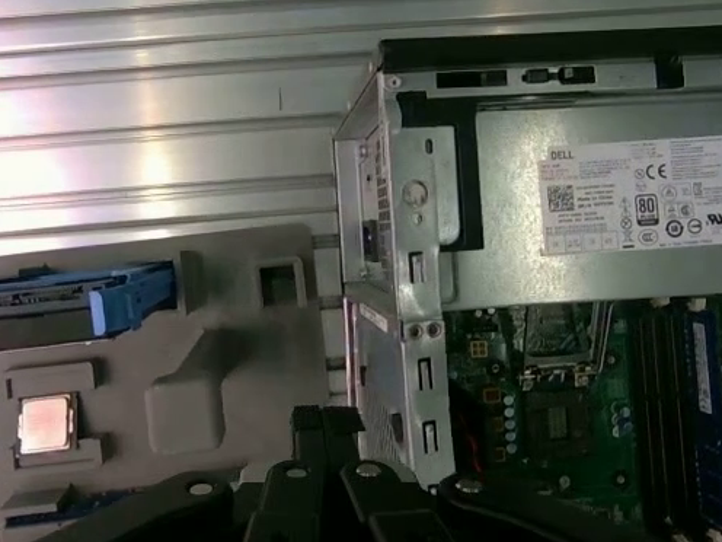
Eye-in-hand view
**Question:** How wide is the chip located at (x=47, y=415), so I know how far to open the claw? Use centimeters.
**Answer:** Looks like 3.4 centimeters.

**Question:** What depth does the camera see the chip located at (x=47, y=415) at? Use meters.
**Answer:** About 0.355 meters from the camera.

